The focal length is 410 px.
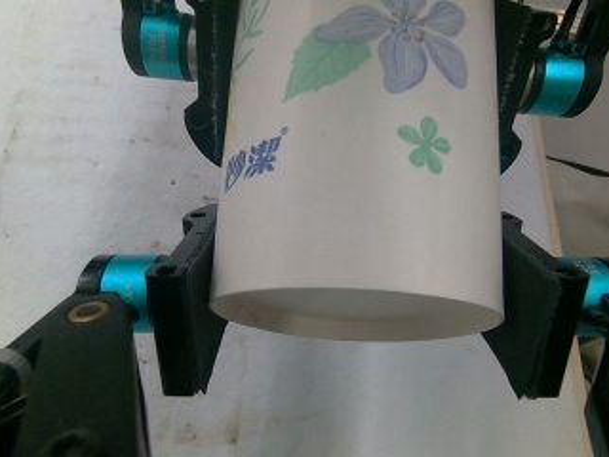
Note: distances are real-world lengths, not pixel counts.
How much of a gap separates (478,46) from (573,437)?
0.174 meters

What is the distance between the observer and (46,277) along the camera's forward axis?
17.4 cm

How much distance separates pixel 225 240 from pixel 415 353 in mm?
135

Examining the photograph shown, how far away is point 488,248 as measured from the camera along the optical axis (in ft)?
0.199

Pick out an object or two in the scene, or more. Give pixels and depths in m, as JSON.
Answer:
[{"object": "flowered cup", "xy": [364, 210], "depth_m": 0.053}]

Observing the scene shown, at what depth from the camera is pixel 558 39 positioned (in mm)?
87

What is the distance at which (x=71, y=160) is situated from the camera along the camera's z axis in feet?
0.636

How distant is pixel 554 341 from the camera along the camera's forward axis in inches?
2.65

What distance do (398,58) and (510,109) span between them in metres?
0.047

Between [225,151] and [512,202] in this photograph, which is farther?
[512,202]

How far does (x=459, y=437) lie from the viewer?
16.3 centimetres

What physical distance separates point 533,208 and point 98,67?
234mm

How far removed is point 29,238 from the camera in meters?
0.179

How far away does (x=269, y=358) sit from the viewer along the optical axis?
0.168m

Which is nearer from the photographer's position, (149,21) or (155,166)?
(149,21)

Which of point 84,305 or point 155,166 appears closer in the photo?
point 84,305

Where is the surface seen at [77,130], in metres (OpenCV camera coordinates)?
(-0.110, -0.047, 0.200)

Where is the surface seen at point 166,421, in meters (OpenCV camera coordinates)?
(-0.052, 0.073, 0.157)
